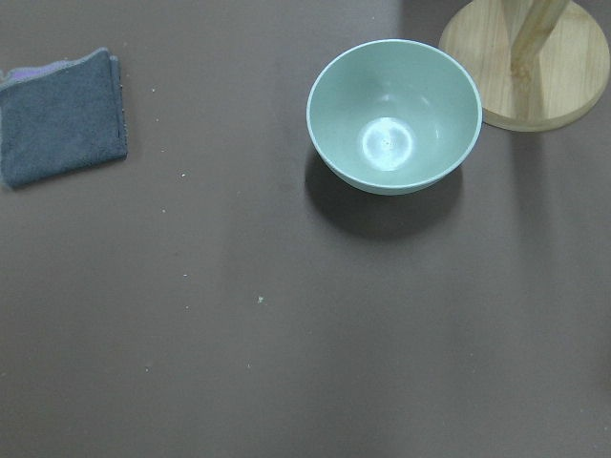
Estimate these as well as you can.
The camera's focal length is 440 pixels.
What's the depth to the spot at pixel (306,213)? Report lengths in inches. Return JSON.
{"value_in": 15.1}
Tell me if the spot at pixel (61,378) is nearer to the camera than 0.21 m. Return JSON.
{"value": false}
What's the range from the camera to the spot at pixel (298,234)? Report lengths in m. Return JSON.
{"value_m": 0.379}
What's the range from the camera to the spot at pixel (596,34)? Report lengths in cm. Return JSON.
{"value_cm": 39.7}
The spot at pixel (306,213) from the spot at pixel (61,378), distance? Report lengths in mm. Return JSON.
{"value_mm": 244}
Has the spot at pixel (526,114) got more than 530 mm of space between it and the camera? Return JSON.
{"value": false}
